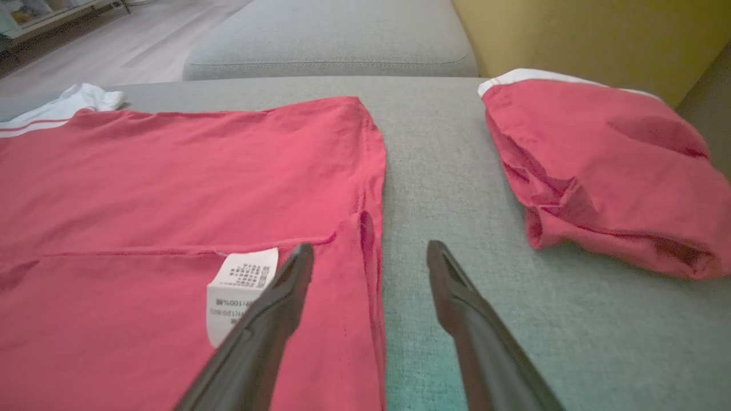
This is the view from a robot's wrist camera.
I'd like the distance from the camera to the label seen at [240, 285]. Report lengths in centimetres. Roughly 12.4 centimetres.
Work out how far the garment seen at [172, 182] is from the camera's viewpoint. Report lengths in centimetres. 19.4 centimetres, roughly.
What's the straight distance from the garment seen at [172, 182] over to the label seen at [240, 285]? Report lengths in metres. ~0.120 metres
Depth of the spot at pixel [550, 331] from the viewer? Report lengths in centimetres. Somewhere near 13.4 centimetres.
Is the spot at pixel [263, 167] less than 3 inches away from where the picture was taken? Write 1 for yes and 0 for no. 0
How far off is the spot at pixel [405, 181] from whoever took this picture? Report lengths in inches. 7.7 inches or so.
